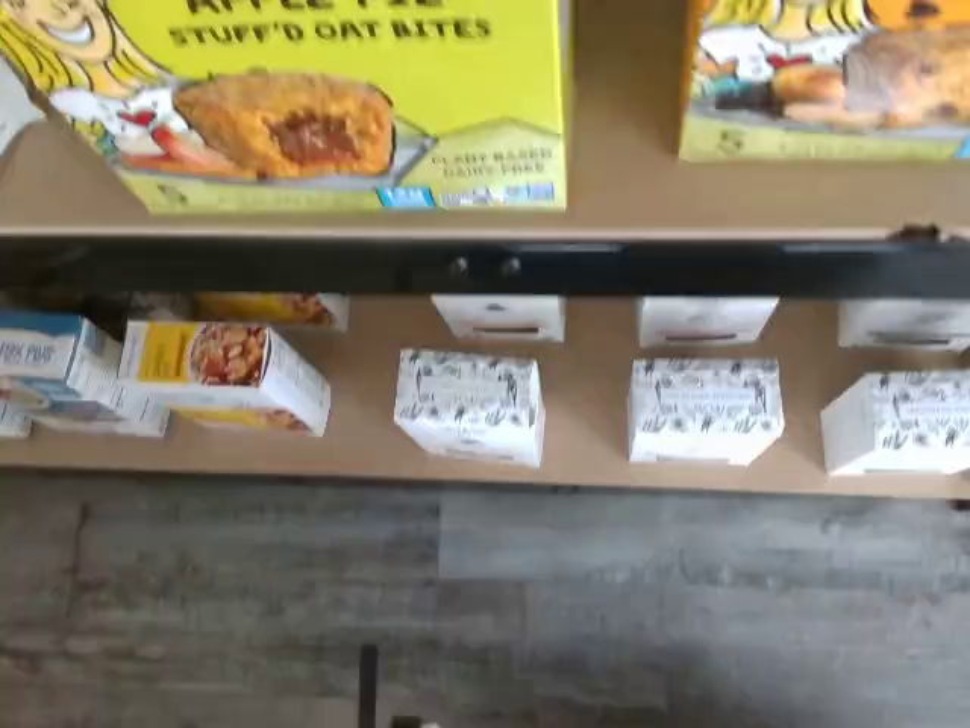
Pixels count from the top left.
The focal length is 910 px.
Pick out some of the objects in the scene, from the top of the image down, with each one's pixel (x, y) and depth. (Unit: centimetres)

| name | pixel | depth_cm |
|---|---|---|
| yellow oat bites box | [797, 79] | 27.1 |
| yellow oat bites box | [196, 105] | 27.3 |
| white and yellow box | [329, 311] | 97.7 |
| white and yellow box | [472, 316] | 93.4 |
| white and yellow box | [663, 320] | 90.1 |
| white and yellow box | [913, 323] | 87.2 |
| white and yellow box | [59, 370] | 82.6 |
| white and yellow box | [225, 375] | 81.1 |
| white and yellow box | [464, 405] | 80.0 |
| white and yellow box | [719, 411] | 77.5 |
| white and yellow box | [919, 422] | 75.3 |
| white and yellow box | [14, 423] | 100.3 |

